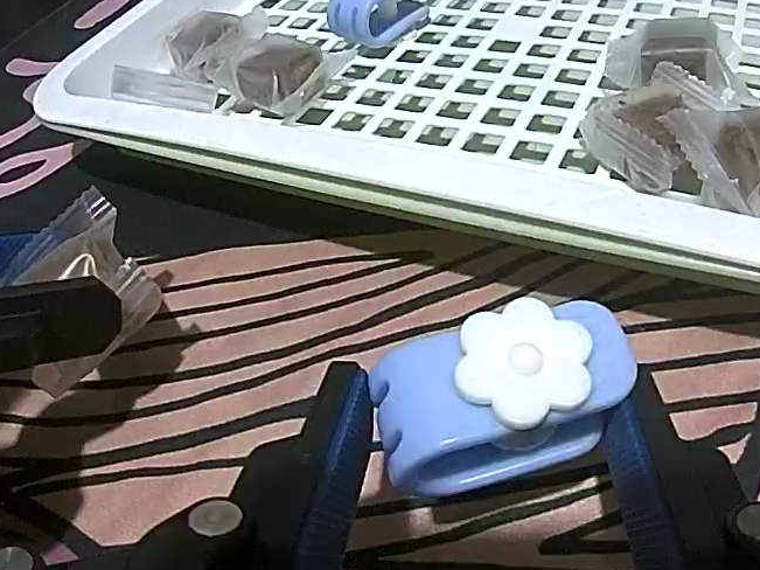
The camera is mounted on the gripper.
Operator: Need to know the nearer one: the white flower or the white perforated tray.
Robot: The white flower
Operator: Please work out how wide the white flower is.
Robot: About 22 mm
